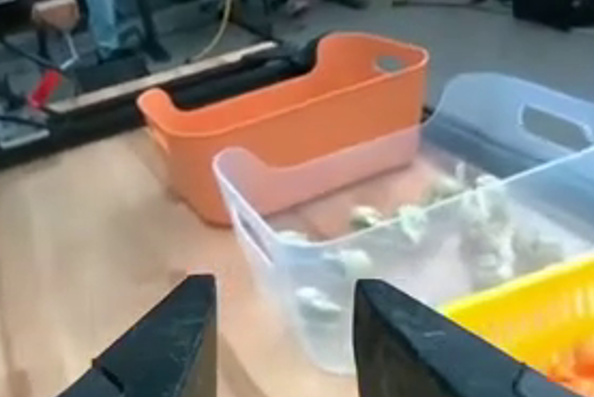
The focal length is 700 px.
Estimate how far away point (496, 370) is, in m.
0.075
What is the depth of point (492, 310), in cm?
28.3
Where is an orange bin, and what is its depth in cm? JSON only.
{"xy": [350, 104], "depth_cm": 47.9}
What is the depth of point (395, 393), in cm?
8.7
